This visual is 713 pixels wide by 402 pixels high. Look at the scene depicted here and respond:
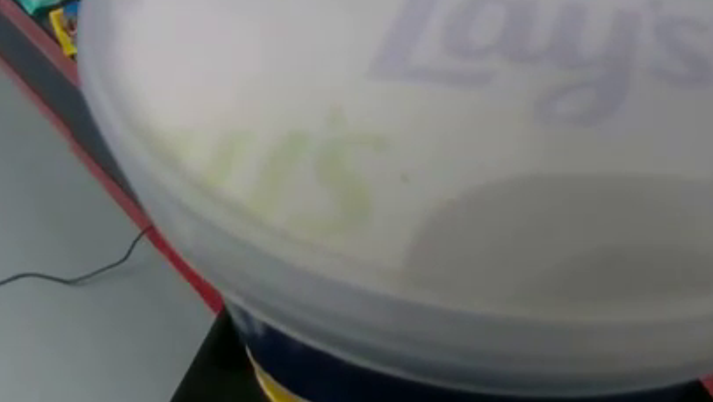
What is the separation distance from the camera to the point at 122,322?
4.247 ft

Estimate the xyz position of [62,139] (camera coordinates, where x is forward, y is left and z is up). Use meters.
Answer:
(1.624, 0.809, 0.167)

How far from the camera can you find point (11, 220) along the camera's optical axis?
149.4cm

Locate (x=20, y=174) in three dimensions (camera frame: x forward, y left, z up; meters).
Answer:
(1.573, 0.897, 0.068)

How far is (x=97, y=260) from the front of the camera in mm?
1392

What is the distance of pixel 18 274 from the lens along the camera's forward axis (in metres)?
1.398

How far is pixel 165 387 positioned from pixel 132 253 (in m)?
0.354

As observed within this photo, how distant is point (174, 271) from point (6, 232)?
49.3cm

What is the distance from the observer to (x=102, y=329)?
1.292 m

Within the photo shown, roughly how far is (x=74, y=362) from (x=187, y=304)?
26.2 cm

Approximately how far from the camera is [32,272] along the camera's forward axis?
4.579 feet

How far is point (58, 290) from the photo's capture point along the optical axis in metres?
1.364

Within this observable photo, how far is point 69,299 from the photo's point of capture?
52.96 inches

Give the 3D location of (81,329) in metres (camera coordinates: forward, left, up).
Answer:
(1.299, 0.611, -0.288)

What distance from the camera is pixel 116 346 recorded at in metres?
1.262
